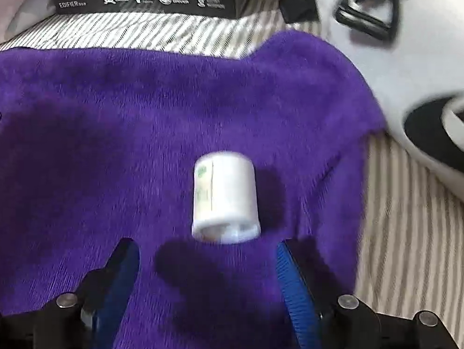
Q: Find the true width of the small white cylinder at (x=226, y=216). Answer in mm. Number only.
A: 26
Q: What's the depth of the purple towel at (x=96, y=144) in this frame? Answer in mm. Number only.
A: 168
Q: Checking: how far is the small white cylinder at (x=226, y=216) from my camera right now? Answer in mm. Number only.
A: 113
